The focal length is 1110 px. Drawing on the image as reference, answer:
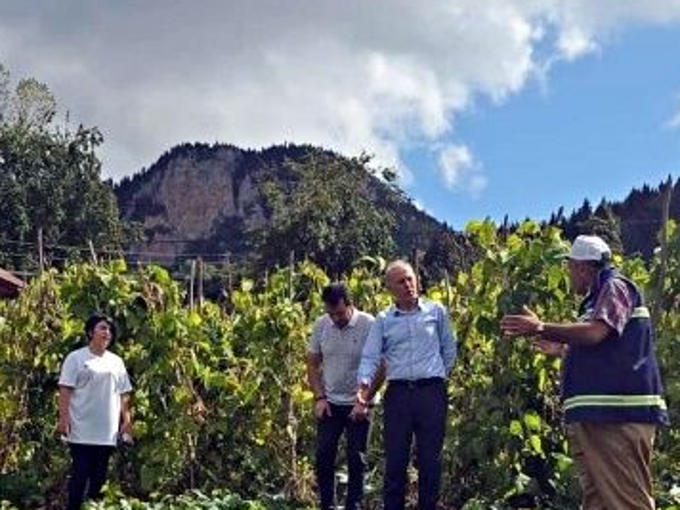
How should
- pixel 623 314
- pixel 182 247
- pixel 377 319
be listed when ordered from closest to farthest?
pixel 623 314, pixel 377 319, pixel 182 247

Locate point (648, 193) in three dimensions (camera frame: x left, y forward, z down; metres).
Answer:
(-9.01, 32.22, -1.78)

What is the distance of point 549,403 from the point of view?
694cm

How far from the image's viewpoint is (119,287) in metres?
7.54

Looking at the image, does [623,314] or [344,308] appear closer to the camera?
[623,314]

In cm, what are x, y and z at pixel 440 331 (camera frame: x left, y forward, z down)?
(-55, 610, 42)

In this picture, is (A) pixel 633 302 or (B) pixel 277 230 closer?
(A) pixel 633 302

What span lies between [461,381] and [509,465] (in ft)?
2.58

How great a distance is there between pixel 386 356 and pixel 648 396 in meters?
1.74

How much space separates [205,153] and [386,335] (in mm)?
71997

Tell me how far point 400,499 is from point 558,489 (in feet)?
3.60

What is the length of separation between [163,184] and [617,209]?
4856 centimetres

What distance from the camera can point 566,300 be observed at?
6892 millimetres

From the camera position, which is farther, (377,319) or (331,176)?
(331,176)

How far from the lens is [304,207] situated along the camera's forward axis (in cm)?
3149

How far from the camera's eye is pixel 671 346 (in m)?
6.82

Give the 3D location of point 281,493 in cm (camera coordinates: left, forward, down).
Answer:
(37, 702, 152)

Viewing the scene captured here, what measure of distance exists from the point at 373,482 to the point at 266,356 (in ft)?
3.68

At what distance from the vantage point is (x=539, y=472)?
22.4ft

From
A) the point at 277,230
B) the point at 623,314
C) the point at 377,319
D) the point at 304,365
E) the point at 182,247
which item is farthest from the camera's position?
the point at 182,247

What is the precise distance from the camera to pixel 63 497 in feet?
24.8

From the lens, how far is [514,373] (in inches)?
271

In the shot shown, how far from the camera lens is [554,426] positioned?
6.91 meters
